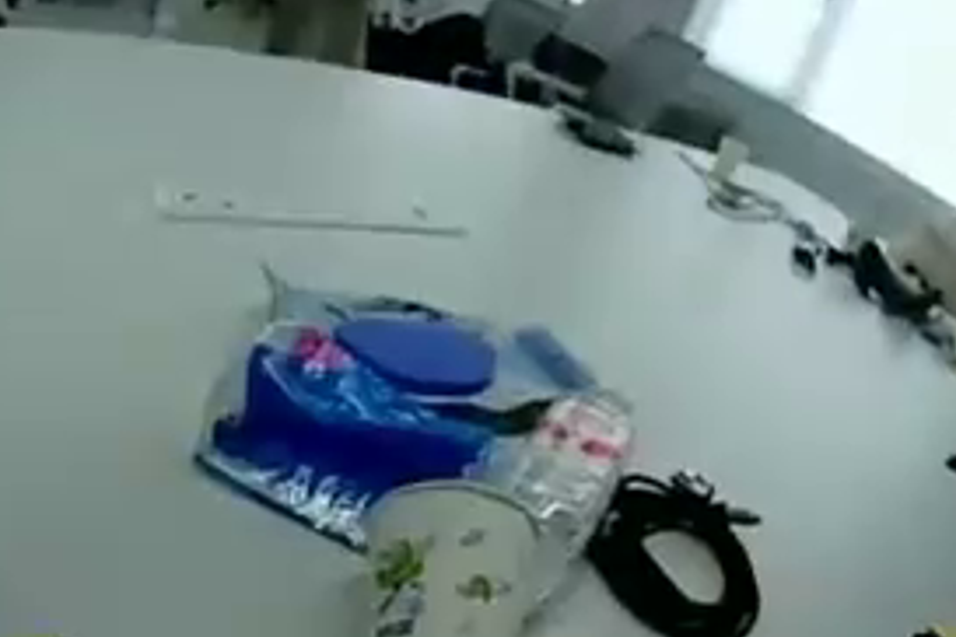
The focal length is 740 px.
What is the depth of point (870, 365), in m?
0.842
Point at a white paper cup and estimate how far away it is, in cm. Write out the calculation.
Pixel: (449, 540)
Endpoints: (369, 607), (527, 607)
Size in the image = 527 - 369 = 158 px
Actual size ~ 5.8 cm
Distance = focal length * actual size / size in the image = 740 * 5.8 / 158 = 27.2 cm
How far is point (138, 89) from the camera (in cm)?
76.4
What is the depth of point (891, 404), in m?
0.757
